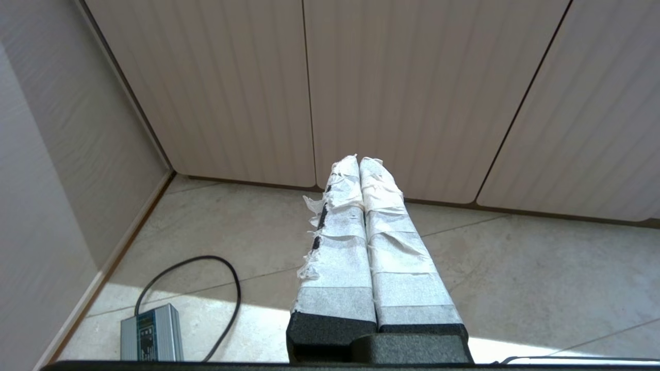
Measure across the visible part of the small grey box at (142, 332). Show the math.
Physical span ≈ 12.2 cm
Edges: (120, 332), (180, 332)
Apparent span = 180 - 120 = 60 px
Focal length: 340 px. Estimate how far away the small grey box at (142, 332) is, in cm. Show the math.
Distance = focal length · physical span / apparent span = 340 · 12.2 / 60 = 69.1 cm
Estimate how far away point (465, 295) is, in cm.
79.6
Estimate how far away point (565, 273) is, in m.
0.823
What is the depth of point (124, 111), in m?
0.847
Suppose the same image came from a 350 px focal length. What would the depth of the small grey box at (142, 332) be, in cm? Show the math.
Distance = focal length · physical span / apparent span = 350 · 12.2 / 60 = 71.2 cm
